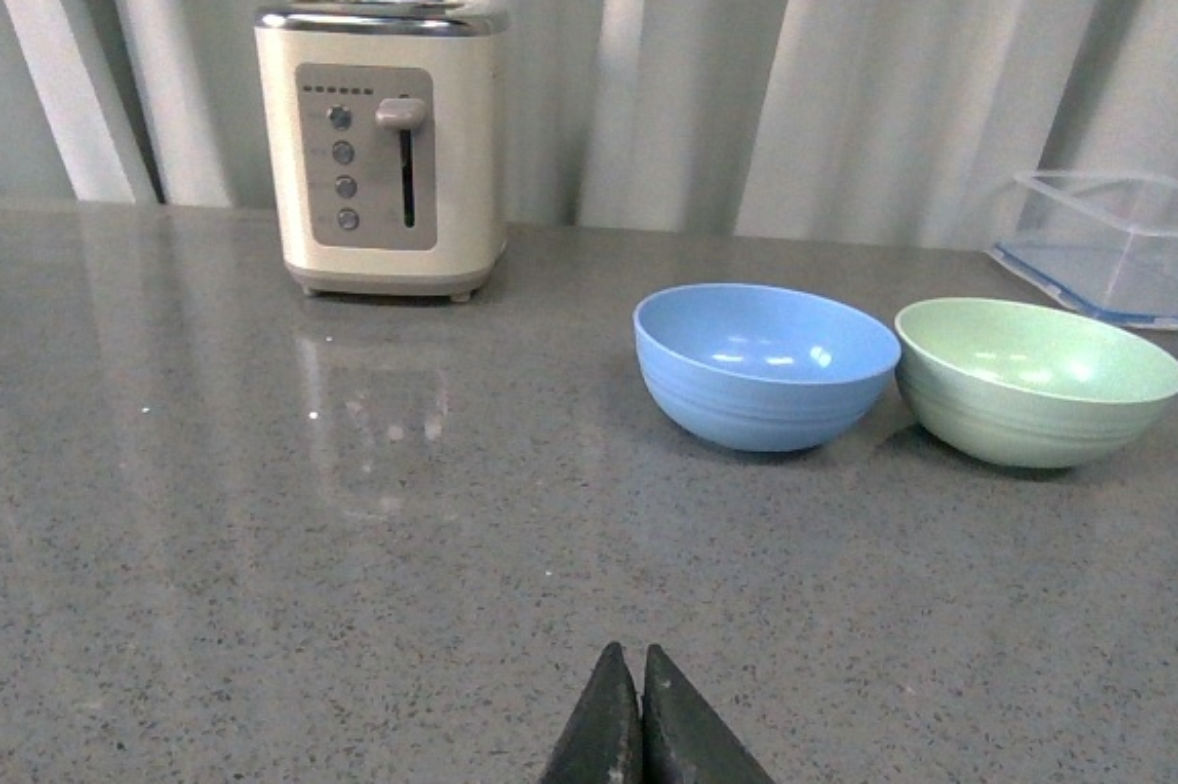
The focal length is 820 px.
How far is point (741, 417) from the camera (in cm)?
37.3
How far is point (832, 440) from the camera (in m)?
0.434
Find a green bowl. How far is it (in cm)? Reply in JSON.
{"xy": [1049, 413], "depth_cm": 36.3}
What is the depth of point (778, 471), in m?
0.405
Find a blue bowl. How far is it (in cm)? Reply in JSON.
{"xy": [739, 388], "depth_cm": 36.3}
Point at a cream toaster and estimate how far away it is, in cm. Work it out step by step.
Pixel: (384, 99)
Edge pixels: (270, 147), (504, 149)
Apparent span = √((504 - 270)² + (149 - 147)²) = 234 px
Physical span ≈ 15.3 cm
Distance = focal length × physical span / apparent span = 820 × 15.3 / 234 = 53.6 cm
